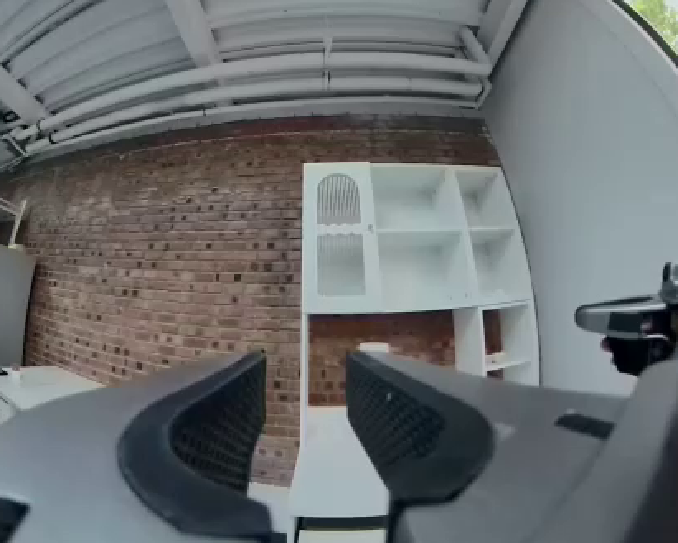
Give me the range from the camera to the point at (447, 330).
[A] 1.28 metres
[B] 1.85 metres
[A] 1.28 metres
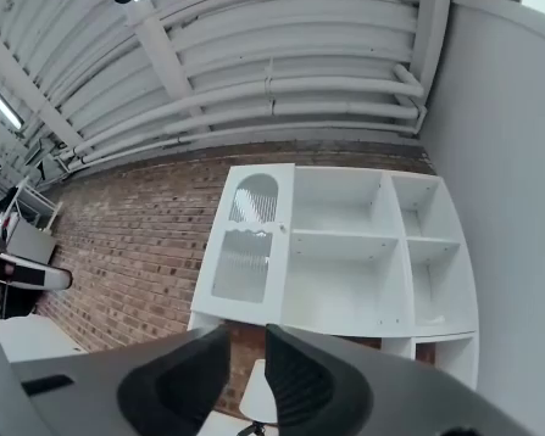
Give me the range from the camera to the point at (366, 210).
[A] 0.51 metres
[B] 0.28 metres
[C] 0.94 metres
[C] 0.94 metres
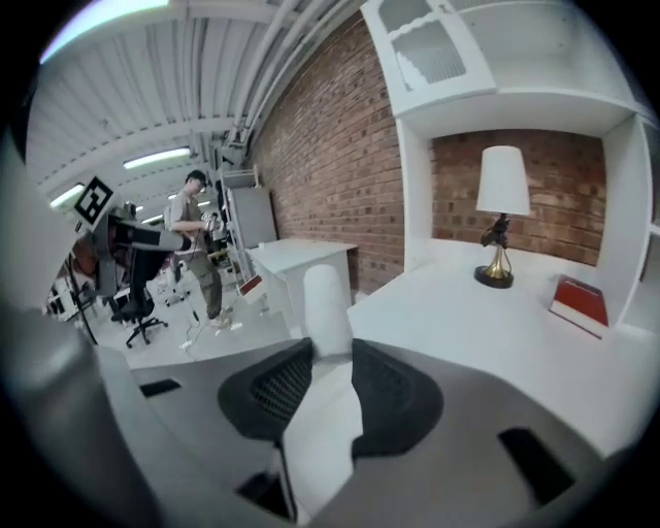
Give me the range from the camera to the point at (367, 183).
[A] 0.88 metres
[B] 0.52 metres
[A] 0.88 metres
